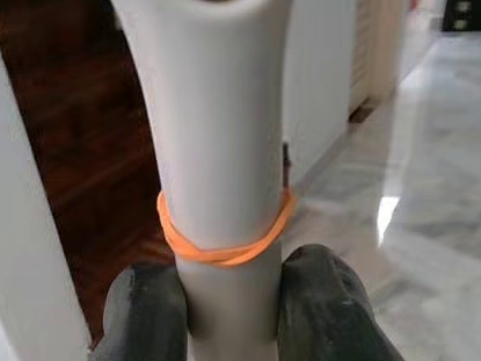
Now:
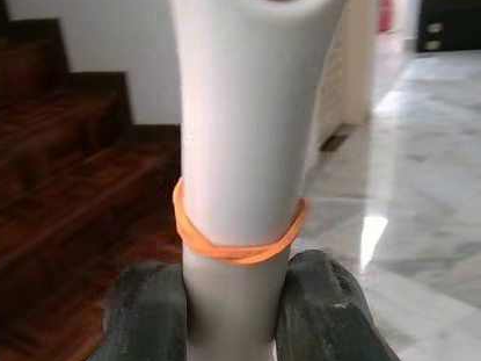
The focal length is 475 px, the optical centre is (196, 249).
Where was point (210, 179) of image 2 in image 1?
moved
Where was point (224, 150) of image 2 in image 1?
moved
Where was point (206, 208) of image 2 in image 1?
moved
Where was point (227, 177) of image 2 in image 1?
moved
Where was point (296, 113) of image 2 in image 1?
on the gripper
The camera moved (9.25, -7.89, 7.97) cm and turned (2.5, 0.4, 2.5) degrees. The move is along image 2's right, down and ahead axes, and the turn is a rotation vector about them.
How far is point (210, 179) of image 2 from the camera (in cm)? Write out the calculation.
Same point in image 1: it moved, so can't triangulate
Estimated depth ~ 7.2 cm
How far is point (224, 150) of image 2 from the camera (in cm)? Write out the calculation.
Same point in image 1: it moved, so can't triangulate
Estimated depth ~ 6.9 cm
